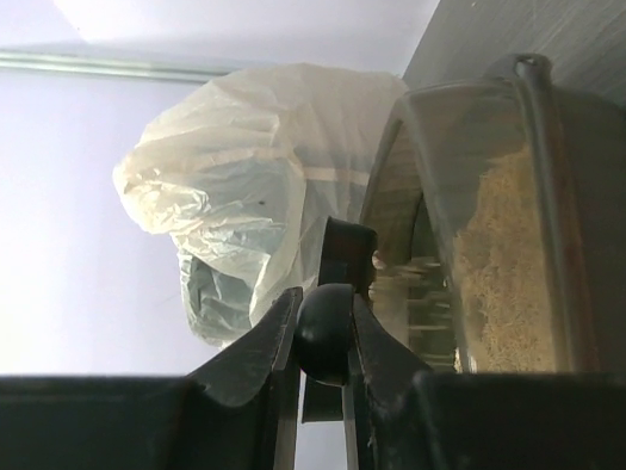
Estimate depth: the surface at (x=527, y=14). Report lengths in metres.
About 0.355 m.
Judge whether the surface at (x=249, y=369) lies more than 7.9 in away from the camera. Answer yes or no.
No.
